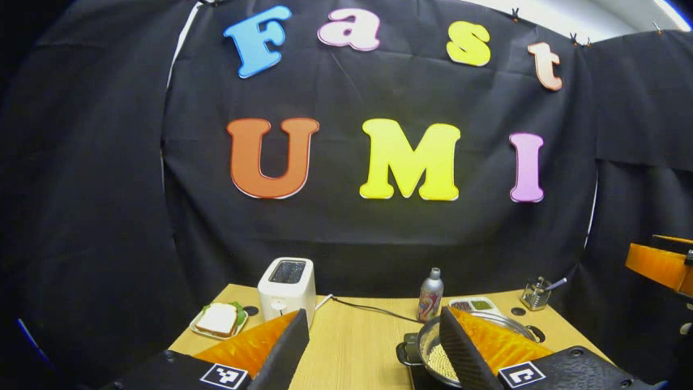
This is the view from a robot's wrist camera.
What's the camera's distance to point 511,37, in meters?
0.691 meters
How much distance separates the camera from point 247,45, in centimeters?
69.4 centimeters
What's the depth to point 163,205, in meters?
0.771 meters
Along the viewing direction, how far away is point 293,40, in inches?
27.6 inches
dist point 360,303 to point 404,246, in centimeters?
27.7 centimeters
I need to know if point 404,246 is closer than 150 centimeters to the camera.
yes
